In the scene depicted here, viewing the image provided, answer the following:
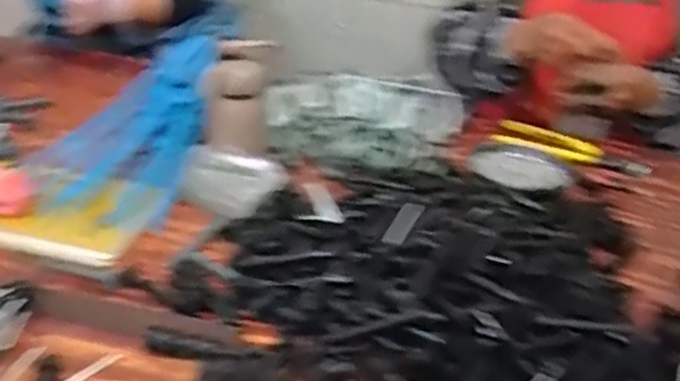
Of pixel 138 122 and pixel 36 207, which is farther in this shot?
pixel 138 122

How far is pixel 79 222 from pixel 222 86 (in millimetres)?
234

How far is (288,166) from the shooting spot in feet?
3.196

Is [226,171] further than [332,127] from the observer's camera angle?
No

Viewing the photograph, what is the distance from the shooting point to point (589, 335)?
665mm

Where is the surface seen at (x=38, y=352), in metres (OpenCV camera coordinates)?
(-0.261, 0.141, 0.624)

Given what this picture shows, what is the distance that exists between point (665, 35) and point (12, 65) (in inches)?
45.64

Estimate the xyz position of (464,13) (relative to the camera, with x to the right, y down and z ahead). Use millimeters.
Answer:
(220, -314, 1275)

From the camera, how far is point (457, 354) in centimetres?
63.5

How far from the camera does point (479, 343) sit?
63.9cm

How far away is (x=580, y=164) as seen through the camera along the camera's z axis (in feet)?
3.486

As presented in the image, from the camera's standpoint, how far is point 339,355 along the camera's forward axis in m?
0.648

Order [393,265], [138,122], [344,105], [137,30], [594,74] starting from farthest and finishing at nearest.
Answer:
[137,30] > [344,105] > [594,74] > [138,122] > [393,265]

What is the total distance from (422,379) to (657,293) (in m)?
0.314

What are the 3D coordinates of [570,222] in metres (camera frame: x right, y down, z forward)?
(0.277, 0.038, 0.869)

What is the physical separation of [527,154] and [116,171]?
58.0cm

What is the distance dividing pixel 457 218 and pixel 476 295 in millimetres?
145

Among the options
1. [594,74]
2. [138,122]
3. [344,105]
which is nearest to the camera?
[138,122]

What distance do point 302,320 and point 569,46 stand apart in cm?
62.7

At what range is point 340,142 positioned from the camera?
99.5cm

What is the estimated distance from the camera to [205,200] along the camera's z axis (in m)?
0.868

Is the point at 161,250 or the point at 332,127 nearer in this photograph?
the point at 161,250

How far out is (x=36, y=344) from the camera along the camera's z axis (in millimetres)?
634
